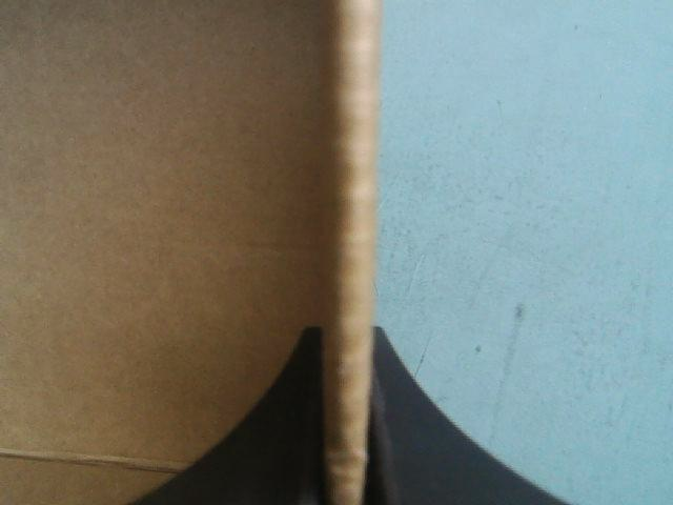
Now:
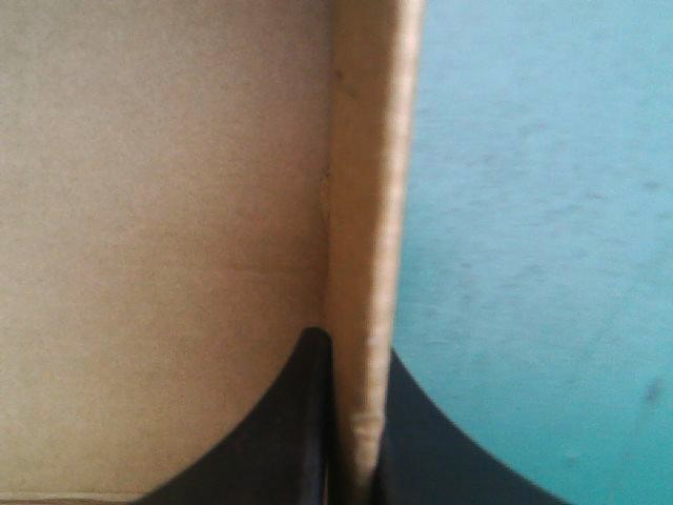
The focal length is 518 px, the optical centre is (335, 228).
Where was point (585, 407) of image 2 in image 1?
[479, 316]
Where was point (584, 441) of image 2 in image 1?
[481, 337]
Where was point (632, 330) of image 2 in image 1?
[501, 273]
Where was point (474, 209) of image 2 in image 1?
[412, 204]
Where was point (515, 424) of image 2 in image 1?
[441, 323]
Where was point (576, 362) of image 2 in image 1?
[472, 289]
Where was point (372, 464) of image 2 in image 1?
on the gripper
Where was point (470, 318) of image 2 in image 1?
[412, 260]
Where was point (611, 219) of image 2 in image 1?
[482, 213]
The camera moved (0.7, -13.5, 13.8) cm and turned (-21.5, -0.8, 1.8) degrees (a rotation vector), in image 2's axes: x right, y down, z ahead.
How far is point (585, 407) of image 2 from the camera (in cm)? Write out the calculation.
Match in image 1: (479, 316)
Lens distortion: small
Corrected for the turn = (479, 316) rotated by (21.5, 0.8, -1.8) degrees = (488, 114)
Disparity in y = 114 - 407 = -293 px
Pixels from centre = 114 - 228 = -114 px
Depth = (focal length * move down - pixels from centre * move ahead) / disparity = (518 * (-13.5) - (-114) * 13.8) / (-293) = (-6993 - (-1573.2)) / (-293) = -5419.8 / (-293) = 18.5 cm
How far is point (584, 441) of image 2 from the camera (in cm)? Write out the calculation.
Match in image 1: (481, 337)
Lens distortion: small
Corrected for the turn = (481, 337) rotated by (21.5, 0.8, -1.8) degrees = (488, 136)
Disparity in y = 136 - 441 = -305 px
Pixels from centre = 136 - 228 = -92 px
Depth = (focal length * move down - pixels from centre * move ahead) / disparity = (518 * (-13.5) - (-92) * 13.8) / (-305) = (-6993 - (-1269.6)) / (-305) = -5723.4 / (-305) = 18.8 cm
